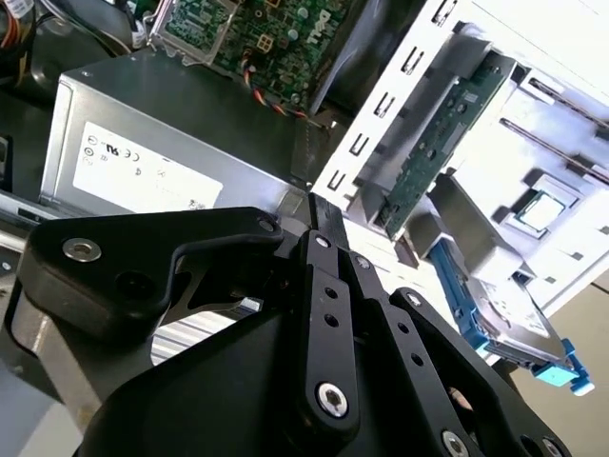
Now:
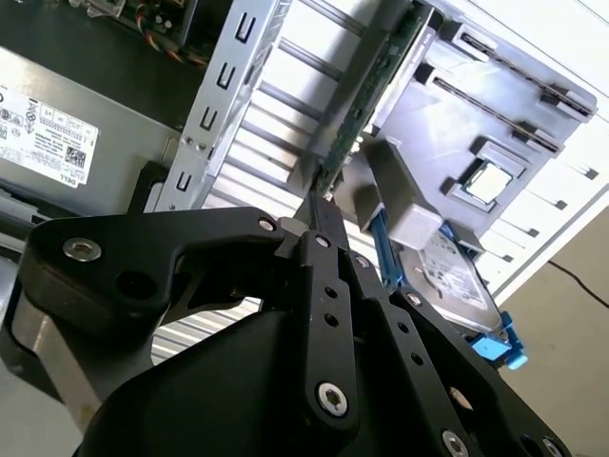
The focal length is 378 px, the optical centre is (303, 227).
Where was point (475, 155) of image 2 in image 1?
[530, 187]
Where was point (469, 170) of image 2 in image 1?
[523, 200]
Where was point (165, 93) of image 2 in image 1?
[269, 144]
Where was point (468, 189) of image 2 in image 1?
[522, 218]
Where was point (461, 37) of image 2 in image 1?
[530, 82]
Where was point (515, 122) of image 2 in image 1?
[569, 155]
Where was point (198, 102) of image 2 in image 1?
[329, 166]
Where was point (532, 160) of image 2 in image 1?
[583, 190]
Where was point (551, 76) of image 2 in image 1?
[607, 113]
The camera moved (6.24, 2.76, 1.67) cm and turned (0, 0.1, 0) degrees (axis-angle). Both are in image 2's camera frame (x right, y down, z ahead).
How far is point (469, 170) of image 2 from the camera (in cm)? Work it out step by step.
In image 1: (523, 200)
Lens distortion: small
With the camera's turn undone = (523, 200) rotated by (0, -0.1, 0) degrees = (522, 200)
Parallax in x = 522 - 469 = 53 px
Pixels from centre = 522 - 303 = 219 px
Depth = (focal length * move right - pixels from centre * move ahead) / parallax = (378 * 6.24 - 219 * 1.67) / 53 = (2358.72 - 365.73) / 53 = 1992.99 / 53 = 37.6 cm
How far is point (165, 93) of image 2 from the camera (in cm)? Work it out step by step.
In image 1: (269, 144)
Lens distortion: small
With the camera's turn undone = (269, 144) rotated by (0, -0.1, 0) degrees = (268, 144)
Parallax in x = 268 - 165 = 103 px
Pixels from centre = 268 - 303 = -35 px
Depth = (focal length * move right - pixels from centre * move ahead) / parallax = (378 * 6.24 - (-35) * 1.67) / 103 = (2358.72 - (-58.45)) / 103 = 2417.17 / 103 = 23.5 cm
